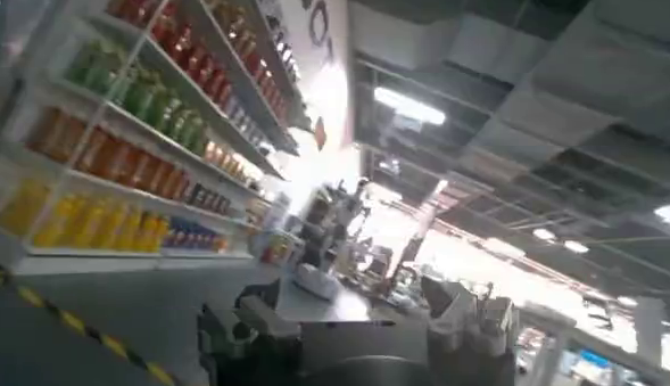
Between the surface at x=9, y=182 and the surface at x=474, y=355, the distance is 2.00 metres.
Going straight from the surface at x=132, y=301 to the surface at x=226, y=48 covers 1.45 metres.
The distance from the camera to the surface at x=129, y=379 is 1.11 metres.
